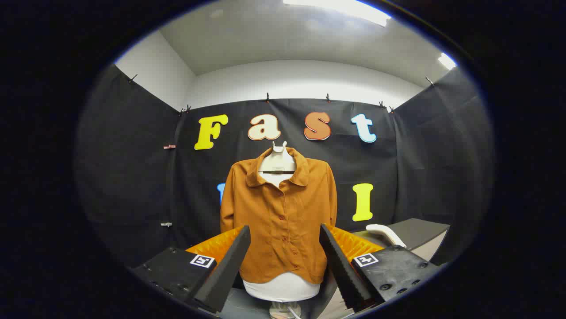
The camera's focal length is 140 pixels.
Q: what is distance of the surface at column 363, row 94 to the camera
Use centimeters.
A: Roughly 120.2 centimeters.
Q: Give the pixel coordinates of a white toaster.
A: I'd need a view that shows the white toaster, and this one doesn't.
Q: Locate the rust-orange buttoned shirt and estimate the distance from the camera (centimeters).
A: column 279, row 221, 48.2 centimeters
